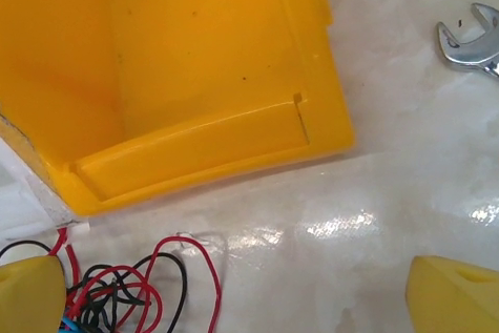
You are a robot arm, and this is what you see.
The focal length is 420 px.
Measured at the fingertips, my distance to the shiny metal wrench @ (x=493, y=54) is 5.1 inches.
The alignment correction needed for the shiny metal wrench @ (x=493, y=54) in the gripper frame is 3.8 inches right and 1.1 inches up.
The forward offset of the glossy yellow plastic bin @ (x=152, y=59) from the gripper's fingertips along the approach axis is 5.4 inches.
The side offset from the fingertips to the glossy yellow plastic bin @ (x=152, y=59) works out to 1.6 inches left.
